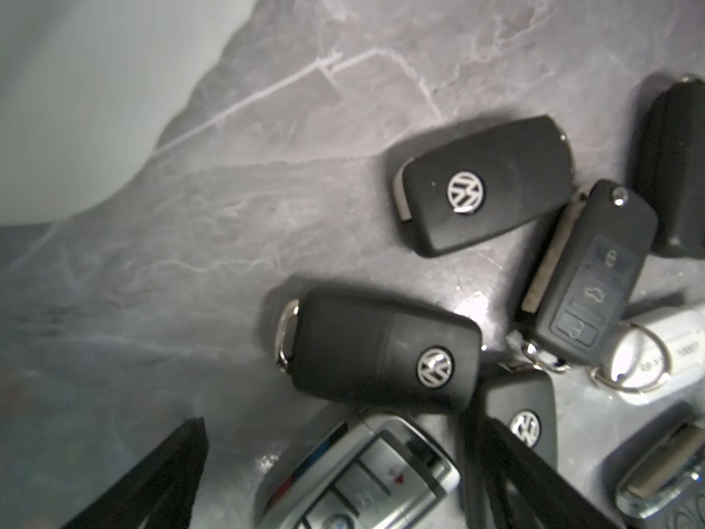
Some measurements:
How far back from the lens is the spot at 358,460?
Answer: about 98 mm
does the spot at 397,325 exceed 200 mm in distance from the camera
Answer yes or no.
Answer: no
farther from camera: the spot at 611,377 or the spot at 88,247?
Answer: the spot at 611,377
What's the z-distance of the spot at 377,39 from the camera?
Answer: about 106 mm
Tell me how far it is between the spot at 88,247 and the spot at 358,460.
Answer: about 107 mm
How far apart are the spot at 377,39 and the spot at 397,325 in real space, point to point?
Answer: about 95 mm
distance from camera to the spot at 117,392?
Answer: about 93 mm
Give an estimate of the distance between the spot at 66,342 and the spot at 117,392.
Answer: about 21 mm
